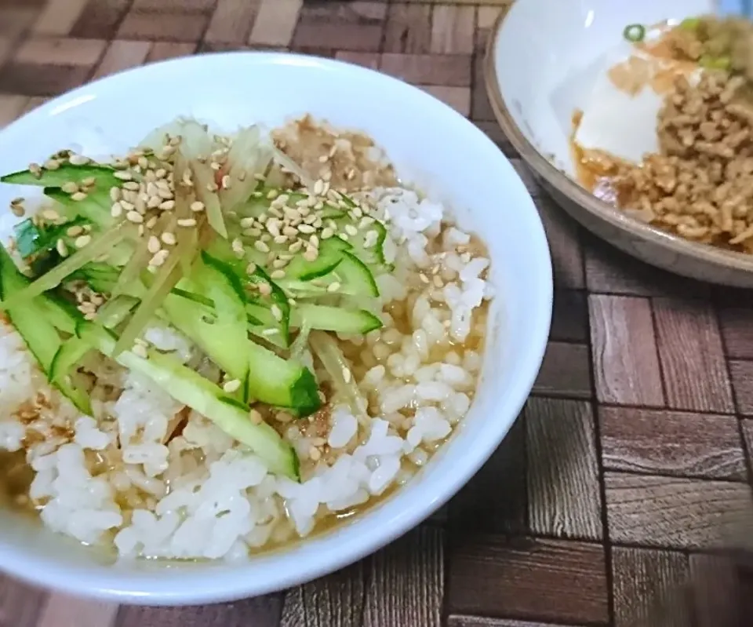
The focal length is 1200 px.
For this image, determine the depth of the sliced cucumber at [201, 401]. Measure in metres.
0.250
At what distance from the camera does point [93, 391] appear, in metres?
0.265
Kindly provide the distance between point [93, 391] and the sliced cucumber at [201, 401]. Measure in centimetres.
3.0
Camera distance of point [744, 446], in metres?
0.291
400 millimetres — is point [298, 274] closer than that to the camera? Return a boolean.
True
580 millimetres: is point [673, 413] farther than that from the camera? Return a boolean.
False
